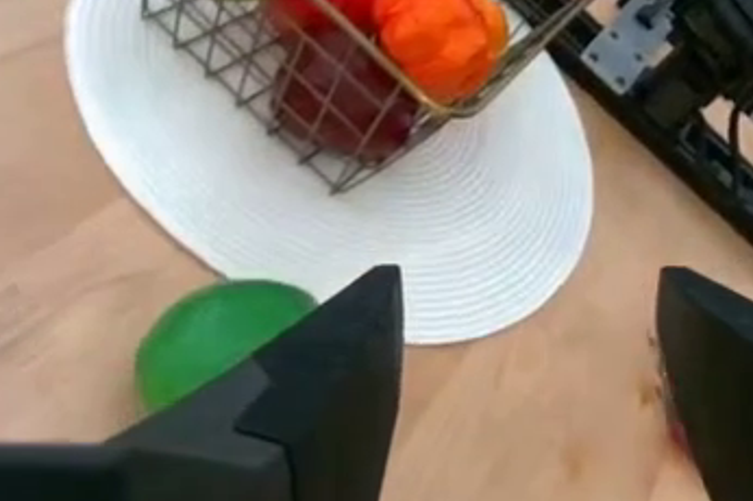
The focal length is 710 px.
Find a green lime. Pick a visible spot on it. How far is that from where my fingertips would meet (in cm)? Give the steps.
Where the fingertips would meet: at (527, 302), depth ≈ 11.0 cm
Green lime: at (231, 314), depth ≈ 28.7 cm
Forward = object depth − fingertip depth = 28.7 − 11.0 = 17.7 cm
Right of the fingertips ≈ -10.4 cm
Down from the fingertips ≈ 3.6 cm
Distance = √(forward² + right² + down²) = √(17.7² + (-10.4)² + 3.6²) = 20.8 cm
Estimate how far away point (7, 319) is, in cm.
29.6
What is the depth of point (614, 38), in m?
0.647
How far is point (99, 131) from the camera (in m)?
0.362
